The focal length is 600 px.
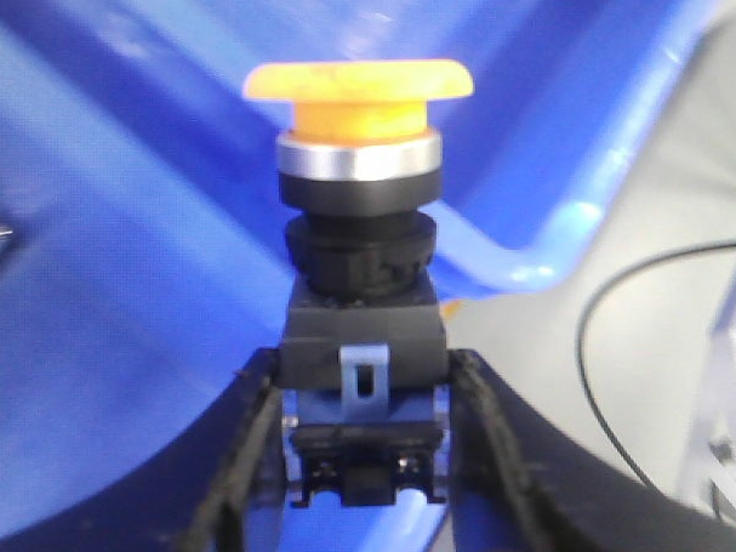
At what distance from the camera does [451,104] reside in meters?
0.390

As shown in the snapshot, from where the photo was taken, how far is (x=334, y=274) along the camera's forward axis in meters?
0.106

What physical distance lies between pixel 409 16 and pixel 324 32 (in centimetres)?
6.5

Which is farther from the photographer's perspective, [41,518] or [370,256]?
[41,518]

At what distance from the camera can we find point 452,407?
102 mm

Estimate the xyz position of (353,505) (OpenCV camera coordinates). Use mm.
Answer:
(-3, 41, 108)

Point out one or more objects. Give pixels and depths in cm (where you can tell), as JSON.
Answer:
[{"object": "yellow button", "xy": [359, 90], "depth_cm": 9.4}, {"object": "black cable", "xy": [608, 283]}]

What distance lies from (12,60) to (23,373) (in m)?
0.162

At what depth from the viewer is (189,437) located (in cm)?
8.1

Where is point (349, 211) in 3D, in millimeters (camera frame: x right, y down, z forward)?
(-3, -11, 101)

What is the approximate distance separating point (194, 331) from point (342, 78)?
0.496ft

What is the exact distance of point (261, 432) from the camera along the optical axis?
0.085 metres

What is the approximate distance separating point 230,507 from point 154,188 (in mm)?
117

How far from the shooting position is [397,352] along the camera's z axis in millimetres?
104

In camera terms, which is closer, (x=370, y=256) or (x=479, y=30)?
(x=370, y=256)

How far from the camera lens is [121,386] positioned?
287 millimetres

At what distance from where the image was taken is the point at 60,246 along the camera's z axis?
27.5cm

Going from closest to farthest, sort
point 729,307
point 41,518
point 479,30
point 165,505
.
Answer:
point 165,505 → point 41,518 → point 479,30 → point 729,307
